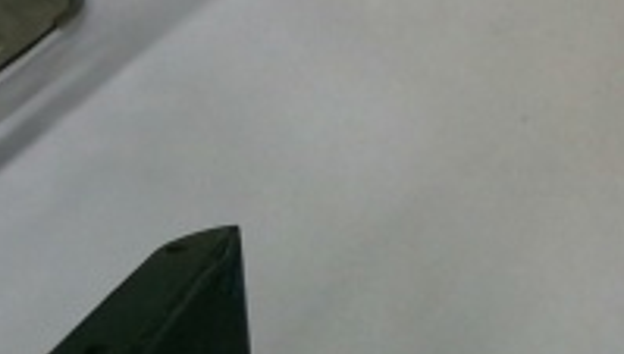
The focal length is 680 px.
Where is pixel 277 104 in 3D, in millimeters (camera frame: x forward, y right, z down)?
(209, -9, -21)

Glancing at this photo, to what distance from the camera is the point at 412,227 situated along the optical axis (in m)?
0.19

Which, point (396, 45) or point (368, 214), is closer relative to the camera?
point (368, 214)

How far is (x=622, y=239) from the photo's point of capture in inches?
7.23

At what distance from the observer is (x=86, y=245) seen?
0.644 feet

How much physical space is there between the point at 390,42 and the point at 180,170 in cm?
7.4

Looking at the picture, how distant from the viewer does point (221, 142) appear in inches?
8.09

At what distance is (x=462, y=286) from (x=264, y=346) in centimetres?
5.5

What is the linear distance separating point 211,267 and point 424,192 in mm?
115

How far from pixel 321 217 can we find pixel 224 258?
4.06 inches

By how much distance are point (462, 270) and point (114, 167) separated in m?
0.10

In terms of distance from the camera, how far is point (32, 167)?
20.7 centimetres

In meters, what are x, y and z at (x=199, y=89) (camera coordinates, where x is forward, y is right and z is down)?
(0.213, -0.032, -0.026)

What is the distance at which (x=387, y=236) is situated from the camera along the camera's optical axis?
0.624 ft

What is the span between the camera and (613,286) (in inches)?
7.04

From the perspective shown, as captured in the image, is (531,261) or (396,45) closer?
(531,261)

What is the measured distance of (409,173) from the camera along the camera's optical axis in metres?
0.20

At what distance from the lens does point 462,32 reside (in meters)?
0.21

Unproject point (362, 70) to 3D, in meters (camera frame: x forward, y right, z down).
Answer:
(0.211, 0.016, -0.032)

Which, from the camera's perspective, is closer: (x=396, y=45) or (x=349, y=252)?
(x=349, y=252)
